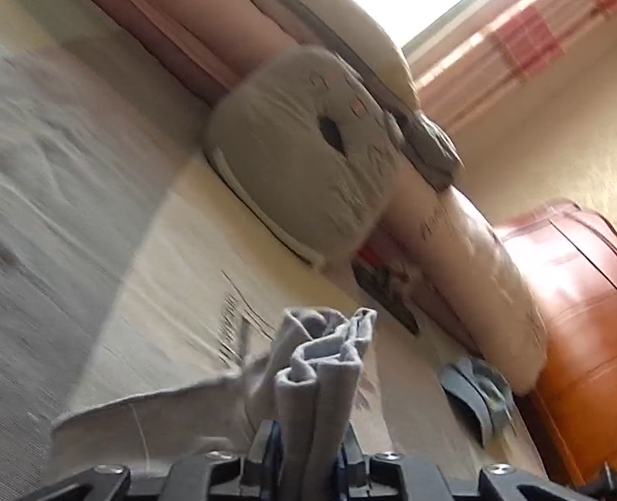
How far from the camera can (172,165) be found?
582 mm

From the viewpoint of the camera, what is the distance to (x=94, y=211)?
1.284 ft

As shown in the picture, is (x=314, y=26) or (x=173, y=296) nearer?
(x=173, y=296)

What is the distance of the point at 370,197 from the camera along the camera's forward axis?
0.793 metres

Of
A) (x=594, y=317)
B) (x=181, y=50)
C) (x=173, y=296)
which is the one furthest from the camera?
(x=594, y=317)

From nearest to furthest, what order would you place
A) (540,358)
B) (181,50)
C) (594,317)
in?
(181,50)
(540,358)
(594,317)

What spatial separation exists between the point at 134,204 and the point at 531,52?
8.167 ft

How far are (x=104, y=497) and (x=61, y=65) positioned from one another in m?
0.575

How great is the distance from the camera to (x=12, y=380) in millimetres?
227

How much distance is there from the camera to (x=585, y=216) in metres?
1.766

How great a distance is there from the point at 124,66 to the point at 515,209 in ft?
6.368

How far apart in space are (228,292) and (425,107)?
88.04 inches

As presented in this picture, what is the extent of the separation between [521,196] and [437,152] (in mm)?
1431

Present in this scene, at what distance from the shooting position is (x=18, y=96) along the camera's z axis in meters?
0.409

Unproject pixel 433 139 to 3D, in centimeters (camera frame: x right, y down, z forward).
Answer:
(24.8, -22.7, 98.9)

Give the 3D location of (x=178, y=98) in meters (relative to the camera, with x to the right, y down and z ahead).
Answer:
(-0.204, -0.244, 0.768)

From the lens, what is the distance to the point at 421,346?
886mm

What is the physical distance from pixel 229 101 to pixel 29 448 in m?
0.573

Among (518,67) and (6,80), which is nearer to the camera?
(6,80)

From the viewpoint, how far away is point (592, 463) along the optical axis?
3.331ft

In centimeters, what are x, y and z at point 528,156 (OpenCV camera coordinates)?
(109.7, -49.6, 237.4)

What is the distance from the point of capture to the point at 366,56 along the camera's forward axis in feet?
3.037

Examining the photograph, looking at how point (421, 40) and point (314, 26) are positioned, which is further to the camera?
point (421, 40)
